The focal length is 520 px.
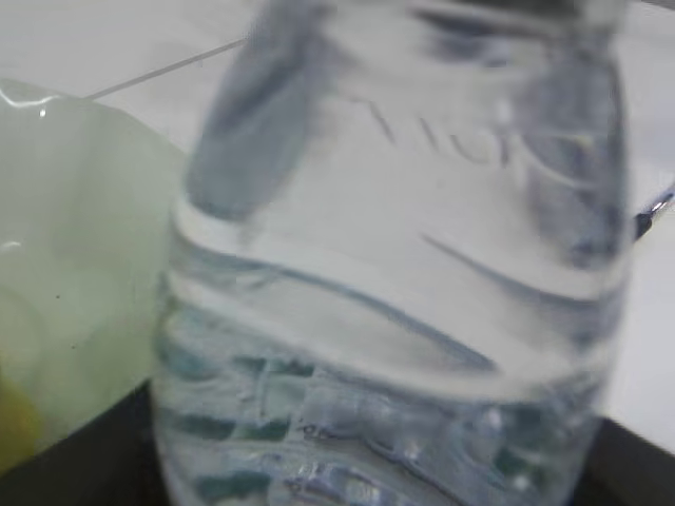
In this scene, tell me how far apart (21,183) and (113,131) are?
47mm

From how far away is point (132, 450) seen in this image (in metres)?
0.073

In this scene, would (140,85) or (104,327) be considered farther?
(140,85)

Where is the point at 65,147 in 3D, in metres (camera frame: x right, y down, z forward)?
(-0.111, -0.036, 0.213)

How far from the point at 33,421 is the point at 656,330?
0.245 meters

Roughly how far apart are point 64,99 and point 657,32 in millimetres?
606

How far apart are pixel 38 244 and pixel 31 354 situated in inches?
2.01

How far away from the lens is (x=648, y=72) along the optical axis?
472 mm

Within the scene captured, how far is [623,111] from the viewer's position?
39.9 centimetres

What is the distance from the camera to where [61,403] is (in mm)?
170

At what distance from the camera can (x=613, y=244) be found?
10.44 inches

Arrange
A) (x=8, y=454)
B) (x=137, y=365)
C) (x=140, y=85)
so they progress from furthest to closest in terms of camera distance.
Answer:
(x=140, y=85)
(x=137, y=365)
(x=8, y=454)

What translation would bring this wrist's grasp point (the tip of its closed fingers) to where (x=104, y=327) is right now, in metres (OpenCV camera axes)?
(-0.088, 0.002, 0.071)

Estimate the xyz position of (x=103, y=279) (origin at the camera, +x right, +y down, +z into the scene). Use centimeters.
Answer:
(-9.1, 1.7, 20.4)

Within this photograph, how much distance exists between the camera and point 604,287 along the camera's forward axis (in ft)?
0.796

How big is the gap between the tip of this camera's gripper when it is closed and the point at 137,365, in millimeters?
95

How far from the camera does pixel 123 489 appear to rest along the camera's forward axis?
6.4 centimetres

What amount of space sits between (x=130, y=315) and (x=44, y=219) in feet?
0.197

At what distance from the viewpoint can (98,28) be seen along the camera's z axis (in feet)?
1.330

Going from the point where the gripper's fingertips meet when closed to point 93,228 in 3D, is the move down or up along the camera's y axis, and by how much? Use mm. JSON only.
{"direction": "up", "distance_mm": 35}

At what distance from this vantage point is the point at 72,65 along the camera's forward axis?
0.354 meters

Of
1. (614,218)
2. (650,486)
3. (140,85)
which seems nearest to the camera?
(650,486)

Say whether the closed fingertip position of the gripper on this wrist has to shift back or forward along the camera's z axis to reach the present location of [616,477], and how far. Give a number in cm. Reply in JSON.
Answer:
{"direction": "back", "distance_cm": 5.4}

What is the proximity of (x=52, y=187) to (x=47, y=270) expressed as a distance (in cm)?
3.5

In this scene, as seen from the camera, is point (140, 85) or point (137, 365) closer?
point (137, 365)

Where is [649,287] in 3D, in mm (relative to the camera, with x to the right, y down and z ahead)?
(149, 24, 250)

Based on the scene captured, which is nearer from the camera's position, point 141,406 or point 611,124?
point 141,406
